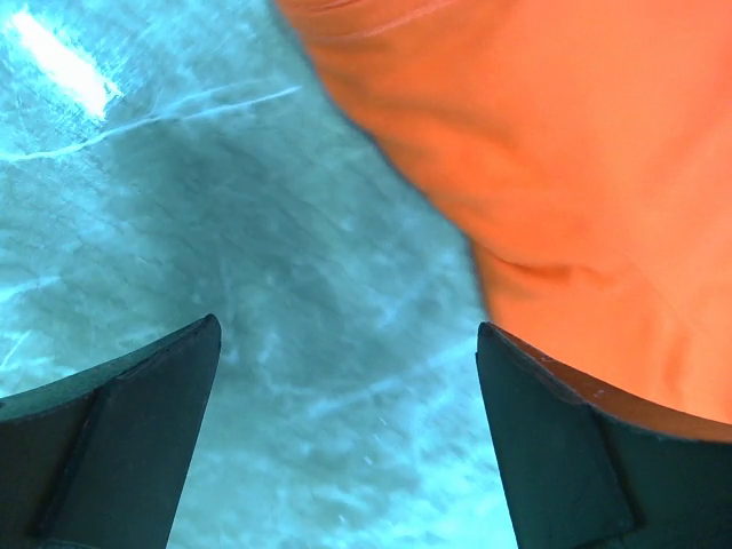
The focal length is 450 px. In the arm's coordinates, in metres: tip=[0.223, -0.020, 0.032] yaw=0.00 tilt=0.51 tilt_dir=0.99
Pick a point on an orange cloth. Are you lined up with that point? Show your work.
Orange cloth: pixel (563, 126)
Going straight down, the gripper lands at: (328, 292)
Error right in the picture ≈ 0.090 m
Error up in the picture ≈ 0.059 m
Picture right, in the arm's axes = (cos(yaw), sin(yaw)) = (cos(0.00), sin(0.00)) = (1.000, 0.000)
Picture up, in the arm's axes = (-sin(yaw), cos(yaw)) = (0.000, 1.000)
Move = error right × picture right + error up × picture up = 0.090 × (1.000, 0.000) + 0.059 × (0.000, 1.000) = (0.090, 0.059) m
New position = tip + move = (0.223, -0.020) + (0.090, 0.059) = (0.313, 0.039) m
Distance to move = √(0.090² + 0.059²) = 0.108 m
Lined up (within 0.02 m)? 0.108 ≥ 0.02, so no
